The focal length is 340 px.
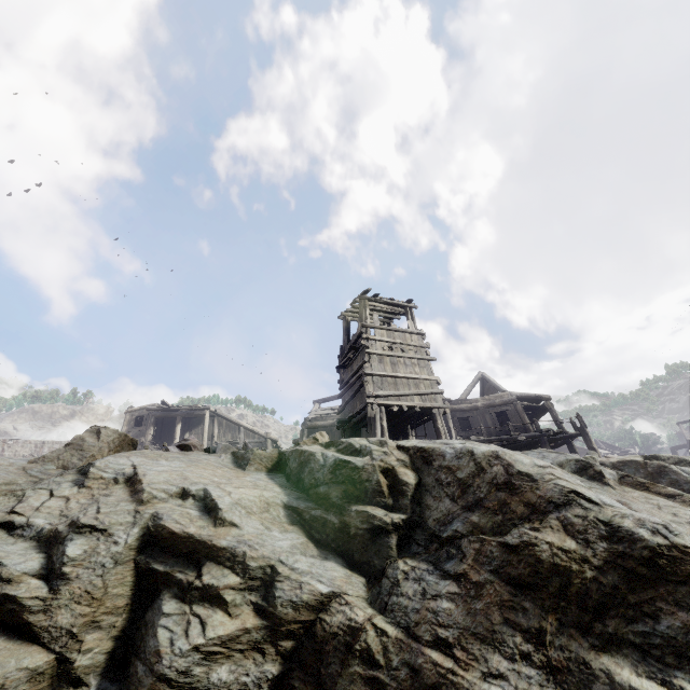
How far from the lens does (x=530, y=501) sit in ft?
13.5

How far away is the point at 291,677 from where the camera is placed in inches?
144

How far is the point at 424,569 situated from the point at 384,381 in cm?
1075

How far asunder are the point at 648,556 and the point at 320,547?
12.0 ft

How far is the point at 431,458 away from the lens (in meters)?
5.19

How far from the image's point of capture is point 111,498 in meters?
4.48

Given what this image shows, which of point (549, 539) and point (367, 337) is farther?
point (367, 337)

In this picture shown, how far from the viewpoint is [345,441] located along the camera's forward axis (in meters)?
5.87

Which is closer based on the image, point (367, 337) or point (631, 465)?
point (631, 465)

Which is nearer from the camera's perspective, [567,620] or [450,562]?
[567,620]

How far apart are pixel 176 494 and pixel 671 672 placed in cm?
554

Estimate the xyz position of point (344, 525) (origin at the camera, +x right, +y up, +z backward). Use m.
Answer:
(-0.01, -2.47, -4.72)

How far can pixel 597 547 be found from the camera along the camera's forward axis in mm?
3607

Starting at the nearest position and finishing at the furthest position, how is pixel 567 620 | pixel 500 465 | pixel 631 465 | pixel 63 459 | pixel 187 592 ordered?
pixel 567 620 < pixel 187 592 < pixel 500 465 < pixel 63 459 < pixel 631 465

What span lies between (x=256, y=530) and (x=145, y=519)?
1358mm

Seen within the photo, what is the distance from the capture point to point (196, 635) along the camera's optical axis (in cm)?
342

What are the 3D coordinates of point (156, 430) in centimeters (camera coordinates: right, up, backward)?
(-1661, -757, -3047)

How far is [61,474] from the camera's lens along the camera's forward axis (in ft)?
16.7

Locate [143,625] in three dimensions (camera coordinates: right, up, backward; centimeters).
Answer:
(-213, -298, -366)

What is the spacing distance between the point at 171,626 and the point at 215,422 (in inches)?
1187

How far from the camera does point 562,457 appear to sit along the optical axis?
675cm

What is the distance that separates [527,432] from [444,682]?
18965 mm

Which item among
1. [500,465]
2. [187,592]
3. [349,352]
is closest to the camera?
[187,592]
